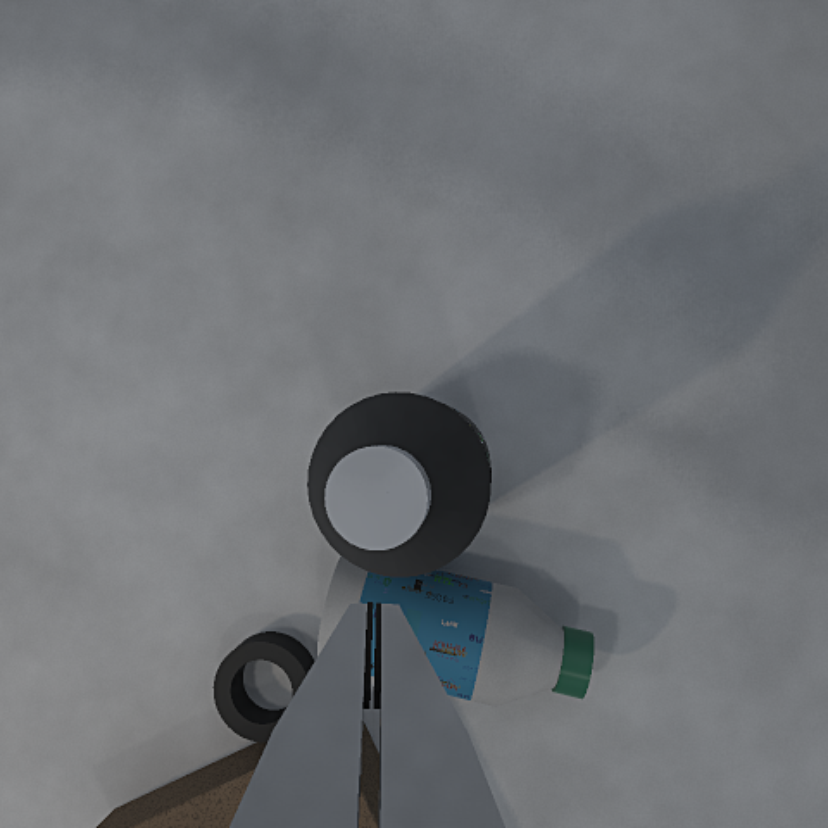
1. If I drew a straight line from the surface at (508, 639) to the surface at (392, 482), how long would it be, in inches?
5.7 in
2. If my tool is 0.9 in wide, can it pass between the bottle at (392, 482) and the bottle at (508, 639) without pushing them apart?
Nope
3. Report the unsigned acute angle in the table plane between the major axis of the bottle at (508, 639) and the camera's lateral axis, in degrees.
11 degrees
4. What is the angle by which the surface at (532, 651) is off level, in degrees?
35 degrees
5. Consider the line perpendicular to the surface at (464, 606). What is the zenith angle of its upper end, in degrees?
44 degrees
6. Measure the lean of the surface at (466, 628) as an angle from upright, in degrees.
67 degrees
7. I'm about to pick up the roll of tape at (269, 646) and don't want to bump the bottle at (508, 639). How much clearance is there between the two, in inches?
0.6 in
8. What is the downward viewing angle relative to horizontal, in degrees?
84 degrees
